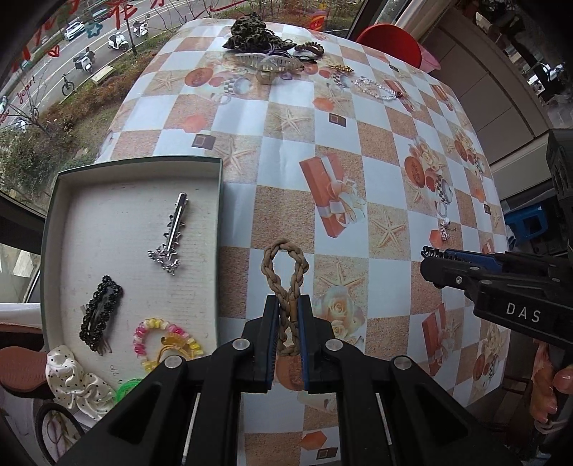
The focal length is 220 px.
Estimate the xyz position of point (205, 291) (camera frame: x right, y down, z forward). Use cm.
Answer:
(-7.7, 4.3, 19.1)

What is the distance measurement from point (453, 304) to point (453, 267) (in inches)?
7.89

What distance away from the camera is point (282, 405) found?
7.35 inches

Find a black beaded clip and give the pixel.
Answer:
(100, 312)

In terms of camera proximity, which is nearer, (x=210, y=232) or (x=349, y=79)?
(x=210, y=232)

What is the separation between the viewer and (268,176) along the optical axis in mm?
231

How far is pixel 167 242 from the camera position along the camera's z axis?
0.185 meters

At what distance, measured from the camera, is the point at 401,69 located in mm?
365

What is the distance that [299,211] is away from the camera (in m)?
0.231

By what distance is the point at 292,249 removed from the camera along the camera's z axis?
13.1cm

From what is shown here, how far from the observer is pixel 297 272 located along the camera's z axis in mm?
129

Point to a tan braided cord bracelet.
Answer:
[284,272]

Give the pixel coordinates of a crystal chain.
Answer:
(376, 85)

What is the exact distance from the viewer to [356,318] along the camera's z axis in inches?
8.69

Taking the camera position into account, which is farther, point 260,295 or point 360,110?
point 360,110

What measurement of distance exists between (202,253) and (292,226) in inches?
3.69

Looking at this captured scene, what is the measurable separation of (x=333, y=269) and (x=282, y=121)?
0.634 ft

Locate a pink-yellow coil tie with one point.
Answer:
[161, 340]

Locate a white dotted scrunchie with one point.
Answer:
[72,384]

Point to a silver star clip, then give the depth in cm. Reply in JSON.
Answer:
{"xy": [172, 233], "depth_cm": 18.7}

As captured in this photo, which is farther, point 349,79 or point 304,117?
point 349,79

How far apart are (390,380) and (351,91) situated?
38.7cm

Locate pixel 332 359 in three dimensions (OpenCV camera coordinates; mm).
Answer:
(16, 42, 72)
